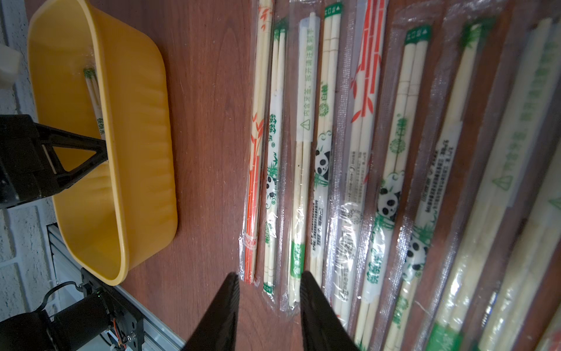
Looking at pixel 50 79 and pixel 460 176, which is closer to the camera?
pixel 460 176

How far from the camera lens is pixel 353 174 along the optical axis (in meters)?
0.125

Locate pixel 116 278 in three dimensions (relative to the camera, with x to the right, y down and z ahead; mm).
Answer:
(-144, 89, 180)

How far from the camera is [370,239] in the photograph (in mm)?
127

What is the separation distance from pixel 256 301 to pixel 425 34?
21.8cm

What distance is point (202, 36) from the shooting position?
0.167m

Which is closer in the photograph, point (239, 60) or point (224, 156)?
point (239, 60)

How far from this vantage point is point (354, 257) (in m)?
0.131

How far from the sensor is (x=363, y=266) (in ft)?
0.430

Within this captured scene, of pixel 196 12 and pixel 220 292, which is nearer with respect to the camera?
pixel 220 292

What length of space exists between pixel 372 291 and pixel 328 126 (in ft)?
0.343

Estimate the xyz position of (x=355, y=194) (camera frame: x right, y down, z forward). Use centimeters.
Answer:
(5.2, 1.2, 12.6)

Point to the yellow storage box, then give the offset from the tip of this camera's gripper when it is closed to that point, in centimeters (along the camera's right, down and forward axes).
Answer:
(146,121), offset (-11.5, -9.4, 8.2)

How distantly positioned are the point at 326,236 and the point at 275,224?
41 millimetres

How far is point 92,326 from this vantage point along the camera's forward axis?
0.317 m

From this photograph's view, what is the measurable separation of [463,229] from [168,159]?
236 mm

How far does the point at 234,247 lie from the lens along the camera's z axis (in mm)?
188

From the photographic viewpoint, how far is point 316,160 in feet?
0.443
